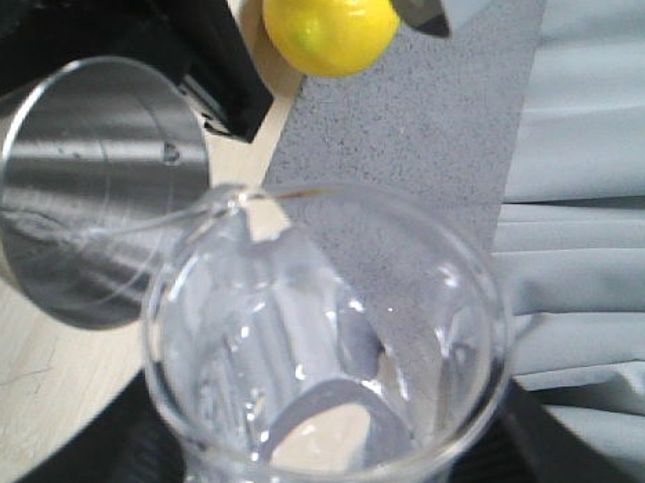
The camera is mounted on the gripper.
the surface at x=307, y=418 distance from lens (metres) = 0.126
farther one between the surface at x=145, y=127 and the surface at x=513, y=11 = surface at x=513, y=11
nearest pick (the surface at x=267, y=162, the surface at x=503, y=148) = surface at x=267, y=162
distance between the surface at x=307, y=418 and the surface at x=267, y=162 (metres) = 0.227
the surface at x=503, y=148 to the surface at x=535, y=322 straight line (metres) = 0.168
